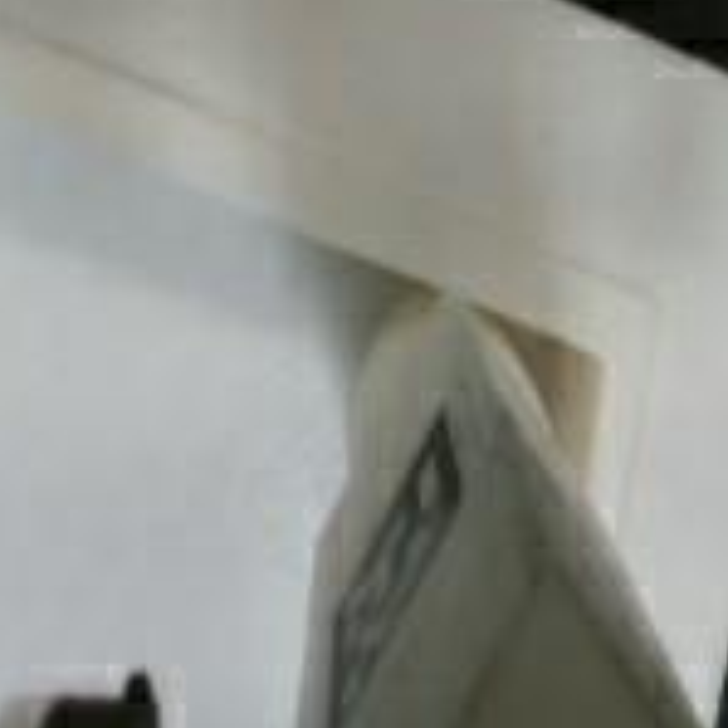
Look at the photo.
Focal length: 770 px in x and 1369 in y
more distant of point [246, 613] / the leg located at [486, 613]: Point [246, 613]
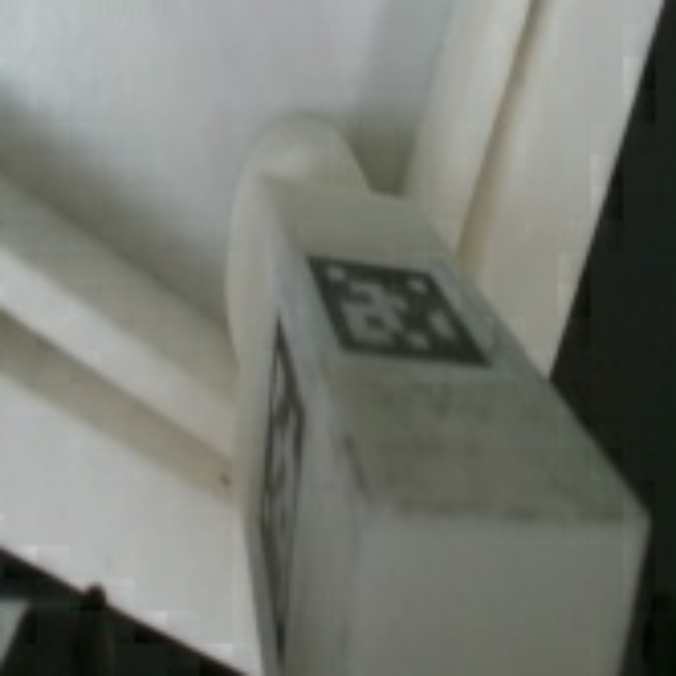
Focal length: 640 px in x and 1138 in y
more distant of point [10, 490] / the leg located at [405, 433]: Point [10, 490]
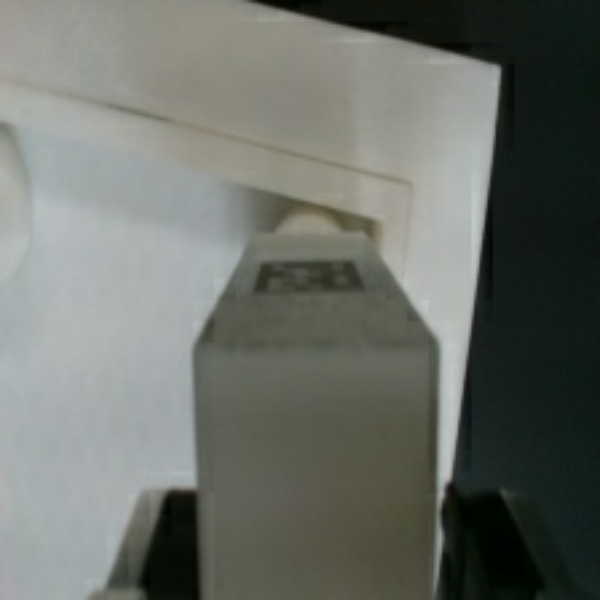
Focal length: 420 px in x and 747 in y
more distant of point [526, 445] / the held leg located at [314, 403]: Point [526, 445]
